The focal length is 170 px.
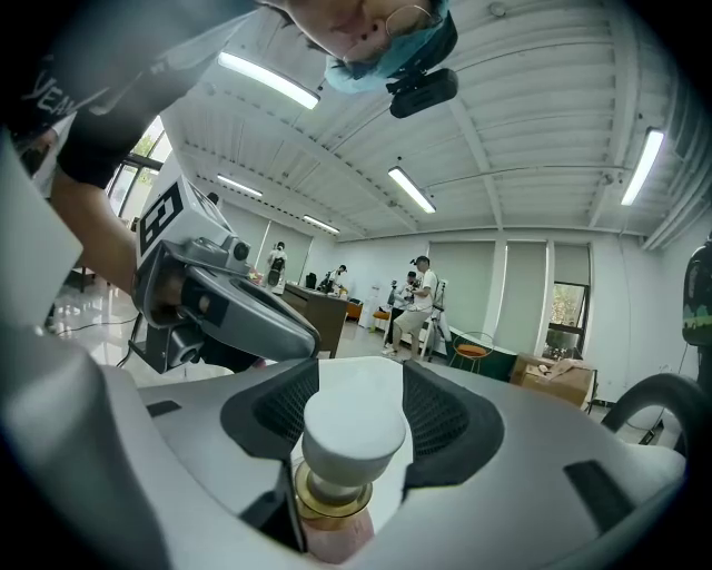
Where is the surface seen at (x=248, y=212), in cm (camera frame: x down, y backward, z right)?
(-216.6, -441.1, -335.1)

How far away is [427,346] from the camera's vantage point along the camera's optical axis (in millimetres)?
3064

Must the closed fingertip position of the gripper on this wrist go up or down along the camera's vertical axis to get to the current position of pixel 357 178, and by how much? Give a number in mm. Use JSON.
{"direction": "up", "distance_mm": 1922}

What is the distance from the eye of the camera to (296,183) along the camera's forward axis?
11.508 ft

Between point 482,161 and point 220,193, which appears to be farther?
point 220,193

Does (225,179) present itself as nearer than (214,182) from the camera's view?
Yes

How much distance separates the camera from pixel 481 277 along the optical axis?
3025 millimetres

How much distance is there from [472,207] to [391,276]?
259.3 cm

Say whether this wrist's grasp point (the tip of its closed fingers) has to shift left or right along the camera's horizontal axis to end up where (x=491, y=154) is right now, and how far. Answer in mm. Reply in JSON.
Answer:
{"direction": "right", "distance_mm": 1734}

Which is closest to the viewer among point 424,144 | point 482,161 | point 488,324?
point 482,161

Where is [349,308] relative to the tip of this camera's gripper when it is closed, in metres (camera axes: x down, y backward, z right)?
(0.732, -4.832, -0.227)

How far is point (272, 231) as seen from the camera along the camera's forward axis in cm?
465.6

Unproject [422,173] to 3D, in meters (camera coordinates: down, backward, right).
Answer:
(-1.780, -2.352, 1.047)

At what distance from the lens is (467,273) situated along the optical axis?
3.248 meters

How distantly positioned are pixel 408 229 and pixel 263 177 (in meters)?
3.944

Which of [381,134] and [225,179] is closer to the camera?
[381,134]

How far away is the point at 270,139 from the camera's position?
7.114ft

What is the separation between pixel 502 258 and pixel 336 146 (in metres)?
3.656

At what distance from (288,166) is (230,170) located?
1571 millimetres

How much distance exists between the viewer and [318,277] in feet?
17.170

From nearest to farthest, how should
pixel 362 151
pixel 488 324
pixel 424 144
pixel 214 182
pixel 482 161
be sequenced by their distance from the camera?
pixel 482 161, pixel 424 144, pixel 362 151, pixel 488 324, pixel 214 182

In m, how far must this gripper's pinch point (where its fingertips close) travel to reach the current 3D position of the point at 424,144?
2.695

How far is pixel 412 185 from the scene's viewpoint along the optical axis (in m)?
2.251

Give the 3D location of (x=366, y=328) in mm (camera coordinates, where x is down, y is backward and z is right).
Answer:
(1255, -4433, 238)

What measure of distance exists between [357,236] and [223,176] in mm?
4159

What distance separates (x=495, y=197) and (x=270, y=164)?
4272 mm

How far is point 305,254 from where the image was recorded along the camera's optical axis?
203.44 inches
